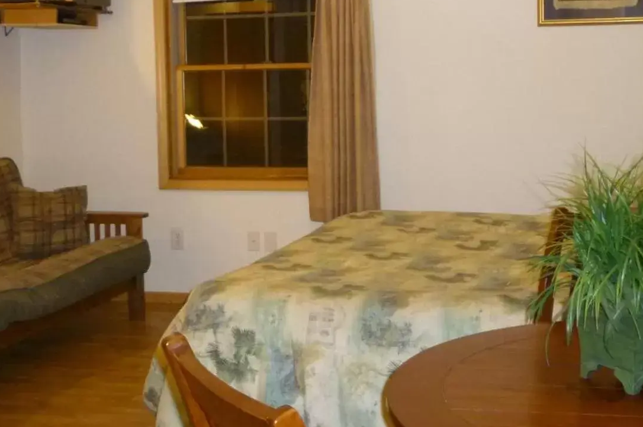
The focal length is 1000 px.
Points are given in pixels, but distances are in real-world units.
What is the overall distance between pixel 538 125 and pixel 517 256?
1.80m

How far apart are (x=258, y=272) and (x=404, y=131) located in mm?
2279

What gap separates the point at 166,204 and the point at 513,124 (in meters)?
2.05

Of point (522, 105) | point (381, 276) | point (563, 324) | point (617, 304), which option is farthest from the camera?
point (522, 105)

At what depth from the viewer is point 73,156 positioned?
236 inches

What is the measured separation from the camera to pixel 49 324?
4.45m

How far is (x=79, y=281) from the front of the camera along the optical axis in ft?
15.1

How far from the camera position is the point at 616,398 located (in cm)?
169

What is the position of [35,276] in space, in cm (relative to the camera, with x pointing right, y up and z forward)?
(-125, -28, 439)

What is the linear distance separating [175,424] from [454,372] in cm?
148

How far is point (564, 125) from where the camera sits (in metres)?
5.21

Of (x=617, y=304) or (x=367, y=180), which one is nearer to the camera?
(x=617, y=304)

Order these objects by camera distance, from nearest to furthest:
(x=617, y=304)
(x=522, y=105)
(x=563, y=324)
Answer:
(x=617, y=304) → (x=563, y=324) → (x=522, y=105)

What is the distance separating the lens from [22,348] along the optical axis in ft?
16.2

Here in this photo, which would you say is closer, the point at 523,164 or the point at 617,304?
the point at 617,304

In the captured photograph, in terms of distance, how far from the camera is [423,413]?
1621 millimetres

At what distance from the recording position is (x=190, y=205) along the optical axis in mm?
5812

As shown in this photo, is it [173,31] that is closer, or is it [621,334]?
[621,334]

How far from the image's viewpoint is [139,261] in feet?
17.3

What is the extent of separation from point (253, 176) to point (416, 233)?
5.97 feet

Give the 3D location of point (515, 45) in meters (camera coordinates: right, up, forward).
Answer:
(1.02, 0.88, 5.22)

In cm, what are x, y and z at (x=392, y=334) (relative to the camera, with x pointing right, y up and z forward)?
(21, -35, 296)

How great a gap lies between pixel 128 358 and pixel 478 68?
2.33m
